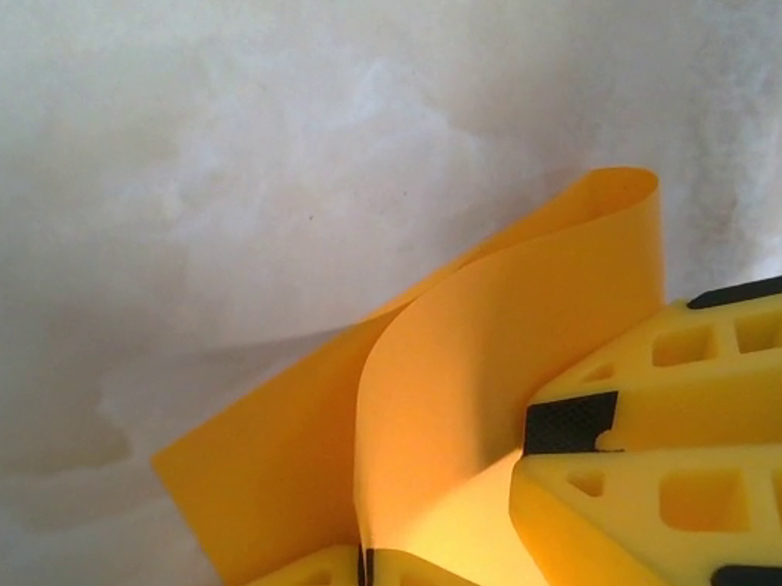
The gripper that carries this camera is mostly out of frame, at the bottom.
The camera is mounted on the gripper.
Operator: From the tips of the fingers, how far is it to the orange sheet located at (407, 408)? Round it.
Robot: Roughly 3 cm
